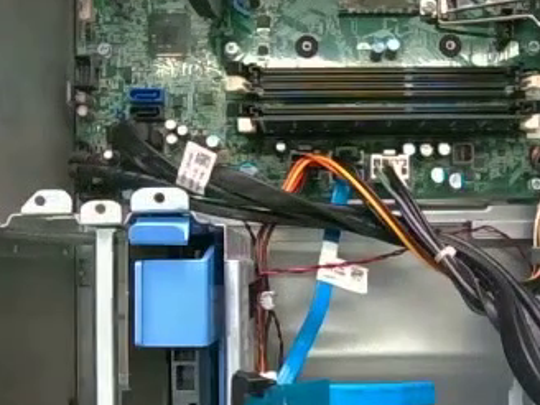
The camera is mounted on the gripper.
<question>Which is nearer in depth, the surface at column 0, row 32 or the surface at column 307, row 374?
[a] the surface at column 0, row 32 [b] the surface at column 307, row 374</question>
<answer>a</answer>
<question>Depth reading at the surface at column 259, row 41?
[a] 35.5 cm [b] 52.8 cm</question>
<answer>a</answer>
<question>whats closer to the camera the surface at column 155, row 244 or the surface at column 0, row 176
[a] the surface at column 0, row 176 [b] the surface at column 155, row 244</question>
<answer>b</answer>
